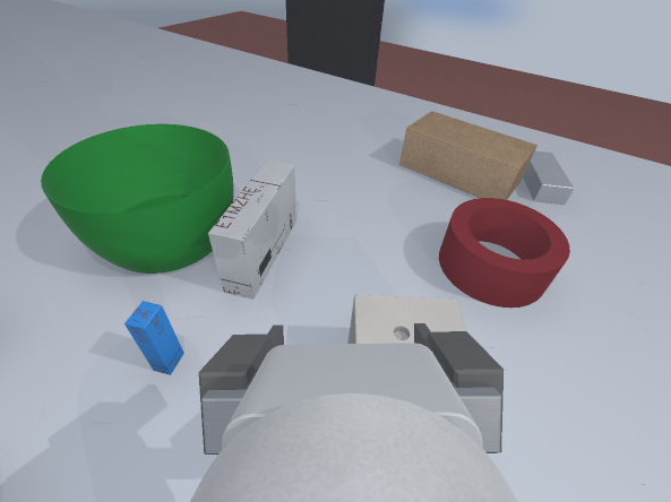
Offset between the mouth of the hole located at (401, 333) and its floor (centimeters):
0.6
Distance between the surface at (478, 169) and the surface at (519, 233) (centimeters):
10.9
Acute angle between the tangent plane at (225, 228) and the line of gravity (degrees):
89
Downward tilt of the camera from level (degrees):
44
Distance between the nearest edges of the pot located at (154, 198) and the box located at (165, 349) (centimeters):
6.9
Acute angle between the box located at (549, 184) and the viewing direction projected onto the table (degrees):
5
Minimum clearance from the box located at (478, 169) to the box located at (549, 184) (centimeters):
0.8
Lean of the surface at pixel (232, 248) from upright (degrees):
0
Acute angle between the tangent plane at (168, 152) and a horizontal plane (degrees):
85
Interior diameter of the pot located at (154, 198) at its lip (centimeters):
15.1
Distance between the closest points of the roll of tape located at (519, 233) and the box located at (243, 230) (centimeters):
16.2
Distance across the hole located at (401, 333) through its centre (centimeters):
1.1
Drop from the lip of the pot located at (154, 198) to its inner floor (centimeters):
8.0
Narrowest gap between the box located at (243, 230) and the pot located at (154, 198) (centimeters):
1.7
